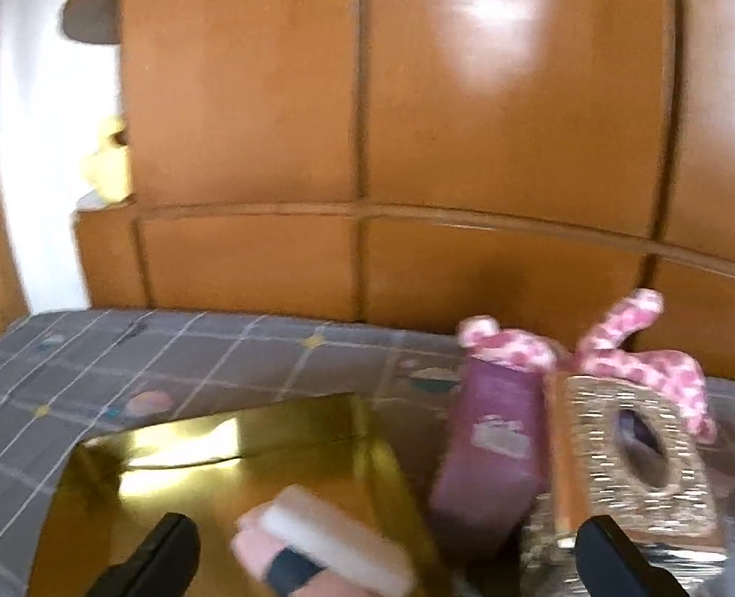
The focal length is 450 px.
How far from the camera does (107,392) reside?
0.487 metres

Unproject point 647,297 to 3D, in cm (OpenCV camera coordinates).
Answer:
(25.9, -1.2, 36.5)

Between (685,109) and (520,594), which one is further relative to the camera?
(685,109)

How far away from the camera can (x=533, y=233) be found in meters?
0.535

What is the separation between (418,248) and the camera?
581 millimetres

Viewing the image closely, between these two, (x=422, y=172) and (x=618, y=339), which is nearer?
(x=618, y=339)

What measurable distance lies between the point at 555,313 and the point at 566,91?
0.290 meters

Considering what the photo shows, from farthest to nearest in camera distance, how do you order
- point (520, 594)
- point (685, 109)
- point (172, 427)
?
1. point (685, 109)
2. point (172, 427)
3. point (520, 594)

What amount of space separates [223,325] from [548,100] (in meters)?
0.519

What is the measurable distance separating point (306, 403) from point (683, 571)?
0.318 metres

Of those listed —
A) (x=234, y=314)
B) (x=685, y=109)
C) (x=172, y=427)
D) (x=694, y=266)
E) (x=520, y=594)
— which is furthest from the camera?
(x=234, y=314)

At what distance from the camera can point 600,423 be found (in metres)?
0.259

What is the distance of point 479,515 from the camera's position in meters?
0.255

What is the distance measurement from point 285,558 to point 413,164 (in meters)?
0.455

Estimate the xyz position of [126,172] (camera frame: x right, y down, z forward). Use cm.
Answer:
(-40.9, -23.3, 67.9)

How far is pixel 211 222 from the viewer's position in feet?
2.111

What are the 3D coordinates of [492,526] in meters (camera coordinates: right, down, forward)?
(0.081, 0.145, 0.256)

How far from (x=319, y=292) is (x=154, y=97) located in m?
0.402

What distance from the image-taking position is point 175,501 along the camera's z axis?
1.092ft

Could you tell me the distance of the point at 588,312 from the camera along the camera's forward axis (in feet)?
1.807

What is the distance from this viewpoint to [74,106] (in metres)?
1.155

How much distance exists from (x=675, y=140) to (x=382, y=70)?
1.191 feet

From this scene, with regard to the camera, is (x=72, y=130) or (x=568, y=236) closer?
(x=568, y=236)
